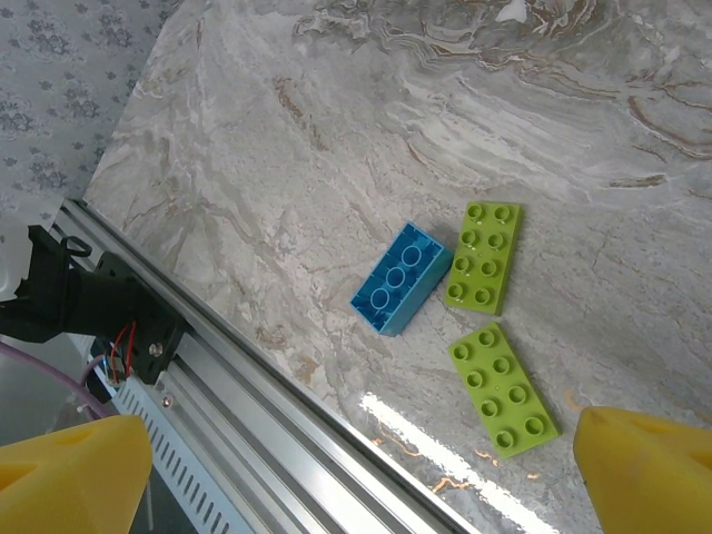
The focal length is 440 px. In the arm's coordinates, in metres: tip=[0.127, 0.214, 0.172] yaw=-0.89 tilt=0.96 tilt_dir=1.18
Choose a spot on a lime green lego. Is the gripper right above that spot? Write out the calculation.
Lime green lego: pixel (517, 422)
Where the gripper would land: (537, 428)
Gap right in the image ≈ -0.009 m
Gap up in the image ≈ 0.003 m
Image right, in the arm's axes = (cos(yaw), sin(yaw)) = (cos(-0.89), sin(-0.89)) = (0.629, -0.777)
Image up, in the arm's axes = (-sin(yaw), cos(yaw)) = (0.777, 0.629)
Move = gap right * image right + gap up * image up = -0.009 * (0.629, -0.777) + 0.003 * (0.777, 0.629) = (-0.003, 0.009) m
New position = tip + move = (0.127, 0.214) + (-0.003, 0.009) = (0.124, 0.223) m
Length of the move = sqrt((-0.003)^2 + 0.009^2) = 0.009 m
Lined up (within 0.02 m)? 0.009 < 0.02, so yes
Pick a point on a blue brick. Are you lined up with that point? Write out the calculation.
Blue brick: pixel (412, 267)
Where the gripper would land: (537, 428)
Gap right in the image ≈ -0.054 m
Gap up in the image ≈ 0.092 m
Image right, in the arm's axes = (cos(yaw), sin(yaw)) = (cos(-0.89), sin(-0.89)) = (0.629, -0.777)
Image up, in the arm's axes = (-sin(yaw), cos(yaw)) = (0.777, 0.629)
Move = gap right * image right + gap up * image up = -0.054 * (0.629, -0.777) + 0.092 * (0.777, 0.629) = (0.038, 0.100) m
New position = tip + move = (0.127, 0.214) + (0.038, 0.100) = (0.165, 0.314) m
Length of the move = sqrt(0.038^2 + 0.100^2) = 0.107 m
Lined up (within 0.02 m)? 0.107 >= 0.02, so no
